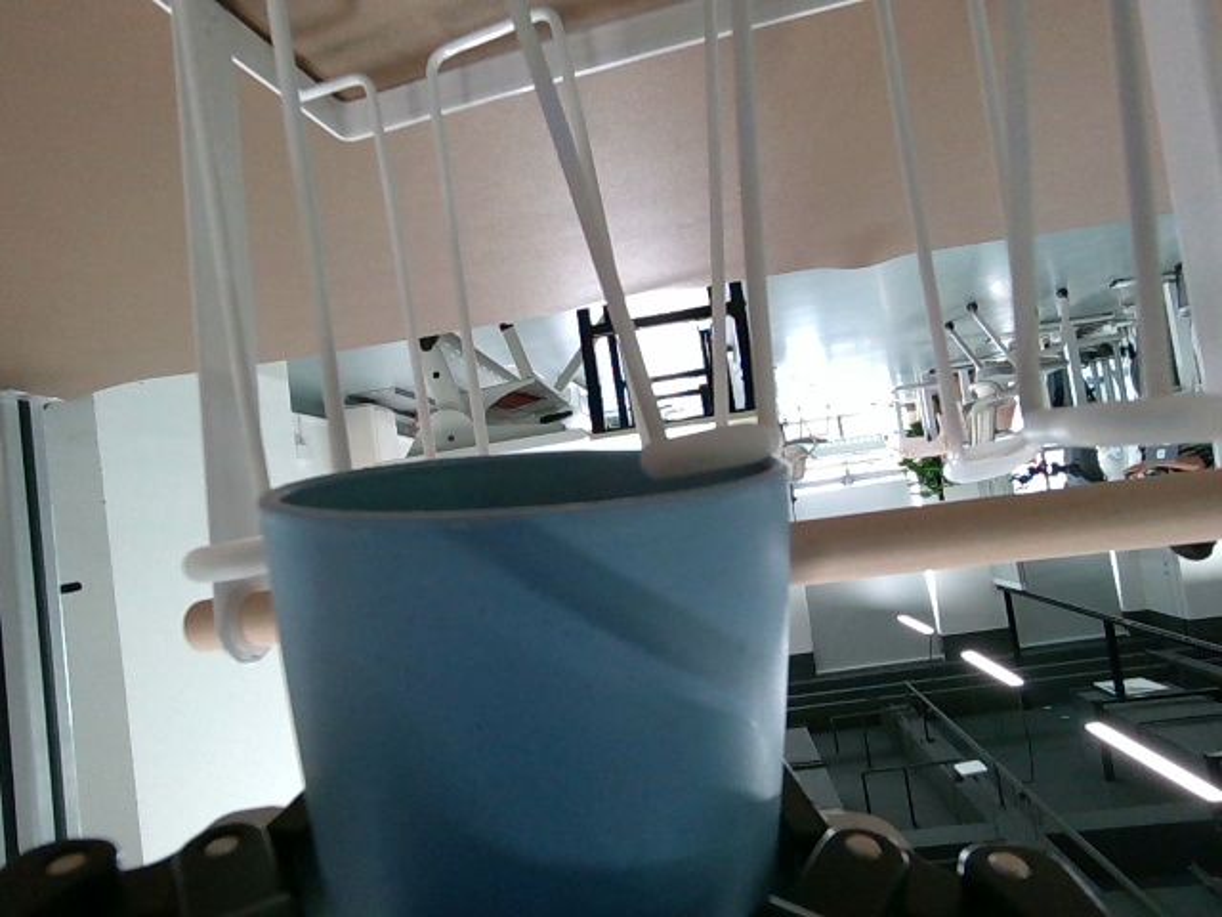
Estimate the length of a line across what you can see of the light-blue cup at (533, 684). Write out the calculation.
Real size ≈ 6.6 cm
Edge pixels: (289, 684), (785, 684)
Size in the image = 785 - 289 = 496 px
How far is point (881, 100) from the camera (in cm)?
30.6
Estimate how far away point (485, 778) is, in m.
0.083
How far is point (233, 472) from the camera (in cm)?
17.8
